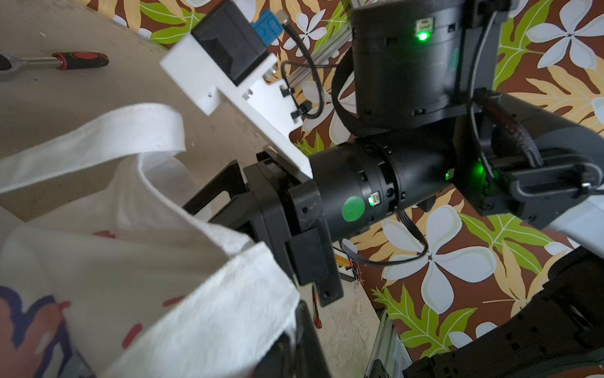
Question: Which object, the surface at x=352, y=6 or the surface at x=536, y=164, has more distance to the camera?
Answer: surface at x=352, y=6

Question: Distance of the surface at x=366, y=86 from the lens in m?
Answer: 0.136

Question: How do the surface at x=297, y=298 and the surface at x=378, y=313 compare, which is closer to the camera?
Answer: surface at x=297, y=298

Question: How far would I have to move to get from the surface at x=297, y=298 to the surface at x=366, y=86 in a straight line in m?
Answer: 0.108

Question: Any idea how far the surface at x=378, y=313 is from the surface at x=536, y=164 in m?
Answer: 0.705

